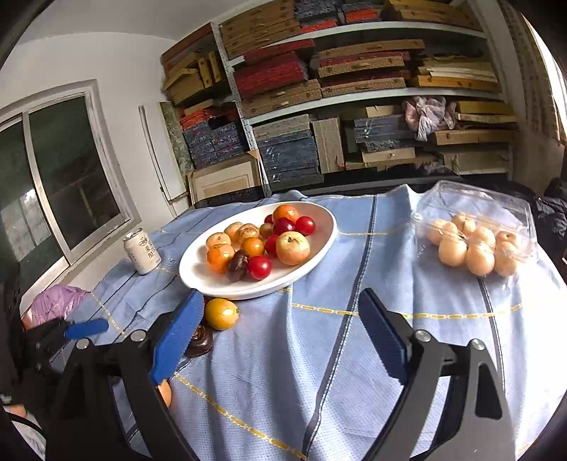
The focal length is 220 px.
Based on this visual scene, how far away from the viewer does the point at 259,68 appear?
103.9 cm

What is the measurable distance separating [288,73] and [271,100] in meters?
0.226

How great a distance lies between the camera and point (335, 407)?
126 mm

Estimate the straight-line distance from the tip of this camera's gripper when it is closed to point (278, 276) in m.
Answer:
0.151

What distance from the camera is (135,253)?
382mm

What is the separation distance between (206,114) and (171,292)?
5.466ft

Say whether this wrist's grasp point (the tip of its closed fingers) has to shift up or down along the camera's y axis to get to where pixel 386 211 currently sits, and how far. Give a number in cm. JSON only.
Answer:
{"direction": "up", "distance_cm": 7.7}

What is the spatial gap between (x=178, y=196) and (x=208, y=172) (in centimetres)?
32.6

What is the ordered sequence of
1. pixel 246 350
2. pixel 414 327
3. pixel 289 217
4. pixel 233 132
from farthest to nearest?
pixel 233 132
pixel 289 217
pixel 246 350
pixel 414 327

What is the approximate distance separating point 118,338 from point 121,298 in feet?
0.446

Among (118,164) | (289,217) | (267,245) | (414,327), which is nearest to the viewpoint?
(414,327)

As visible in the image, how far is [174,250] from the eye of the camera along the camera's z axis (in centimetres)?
46.6

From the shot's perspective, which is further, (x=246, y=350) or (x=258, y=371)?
(x=246, y=350)

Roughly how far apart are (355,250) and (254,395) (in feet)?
0.757

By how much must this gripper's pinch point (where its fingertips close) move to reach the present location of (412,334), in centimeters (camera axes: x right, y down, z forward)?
(4.8, 0.1, -6.6)

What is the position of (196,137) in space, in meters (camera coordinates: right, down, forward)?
(-0.694, -0.794, 1.585)

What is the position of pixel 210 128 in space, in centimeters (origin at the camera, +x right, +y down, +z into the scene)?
(-55.3, -83.1, 152.4)

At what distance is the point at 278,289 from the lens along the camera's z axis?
0.246 meters

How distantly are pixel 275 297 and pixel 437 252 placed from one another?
222mm

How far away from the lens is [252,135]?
1.404 metres

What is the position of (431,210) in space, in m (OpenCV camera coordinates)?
(0.275, -0.043, 0.326)

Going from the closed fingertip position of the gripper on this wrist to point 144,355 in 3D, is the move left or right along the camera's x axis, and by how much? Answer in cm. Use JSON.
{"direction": "left", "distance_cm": 4.9}

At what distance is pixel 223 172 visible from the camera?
149.9 centimetres

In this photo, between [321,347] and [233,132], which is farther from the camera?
[233,132]

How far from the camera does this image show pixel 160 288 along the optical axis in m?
0.346

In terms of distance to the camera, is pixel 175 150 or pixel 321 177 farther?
pixel 175 150

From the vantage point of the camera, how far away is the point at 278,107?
121.7 centimetres
